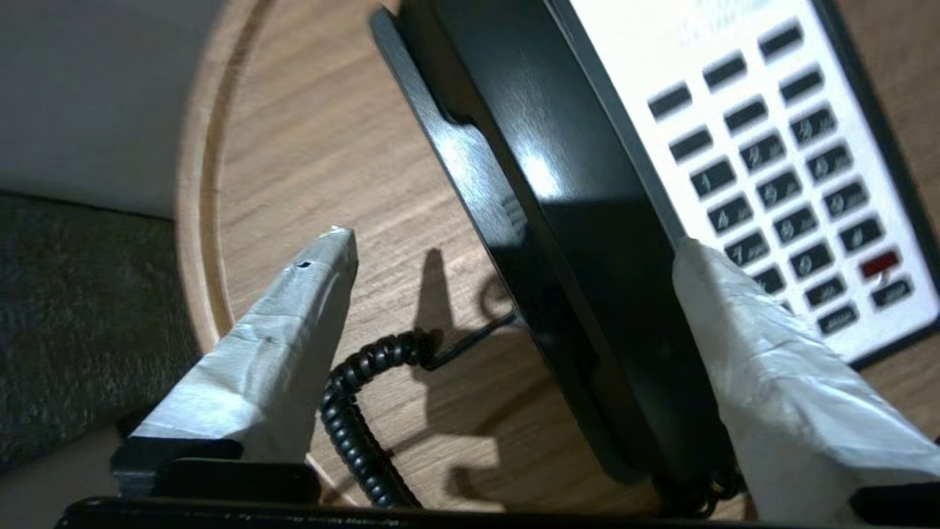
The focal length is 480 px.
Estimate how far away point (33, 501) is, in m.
0.395
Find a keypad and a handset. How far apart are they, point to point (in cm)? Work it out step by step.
Keypad: at (792, 168), depth ≈ 16.6 cm
Handset: at (579, 242), depth ≈ 16.0 cm
Gap in the image plane ≈ 8.1 cm
Depth gap = 16.6 − 16.0 = 0.6 cm
Total distance = √(gap in the image plane² + depth gap²) = √(8.1² + 0.6²) = 8.1 cm
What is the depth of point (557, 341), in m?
0.189
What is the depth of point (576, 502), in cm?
23.4
